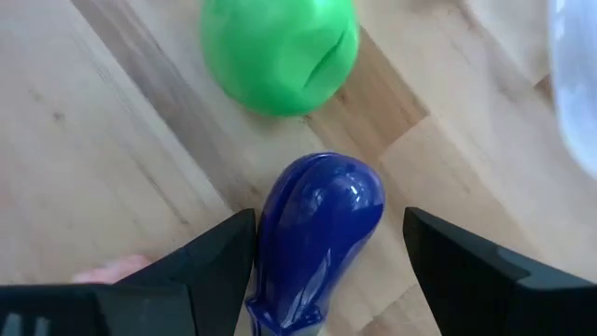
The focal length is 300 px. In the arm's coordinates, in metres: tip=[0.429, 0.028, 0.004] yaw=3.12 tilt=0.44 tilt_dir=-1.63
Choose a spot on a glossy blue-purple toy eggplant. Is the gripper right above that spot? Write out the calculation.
Glossy blue-purple toy eggplant: pixel (317, 229)
Spot straight below the gripper: (333, 221)
Gap right in the image ≈ -0.007 m
Gap up in the image ≈ 0.000 m
Image right, in the arm's axes = (cos(yaw), sin(yaw)) = (cos(3.12), sin(3.12)) = (-1.000, 0.022)
Image up, in the arm's axes = (-sin(yaw), cos(yaw)) = (-0.022, -1.000)
Move = gap right * image right + gap up * image up = -0.007 * (-1.000, 0.022) + 0.000 * (-0.022, -1.000) = (0.007, 0.000) m
Goal = tip + move = (0.429, 0.028) + (0.007, 0.000) = (0.436, 0.028) m
Length of the move = sqrt(0.007^2 + 0.000^2) = 0.007 m
Lined up (within 0.02 m)? 0.007 < 0.02, so yes
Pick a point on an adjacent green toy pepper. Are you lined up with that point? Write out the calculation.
Adjacent green toy pepper: pixel (281, 50)
Spot straight below the gripper: (333, 221)
Gap right in the image ≈ -0.017 m
Gap up in the image ≈ 0.049 m
Image right, in the arm's axes = (cos(yaw), sin(yaw)) = (cos(3.12), sin(3.12)) = (-1.000, 0.022)
Image up, in the arm's axes = (-sin(yaw), cos(yaw)) = (-0.022, -1.000)
Move = gap right * image right + gap up * image up = -0.017 * (-1.000, 0.022) + 0.049 * (-0.022, -1.000) = (0.016, -0.049) m
Goal = tip + move = (0.429, 0.028) + (0.016, -0.049) = (0.445, -0.021) m
Length of the move = sqrt(0.016^2 + (-0.049)^2) = 0.052 m
Lined up (within 0.02 m)? 0.052 >= 0.02, so no
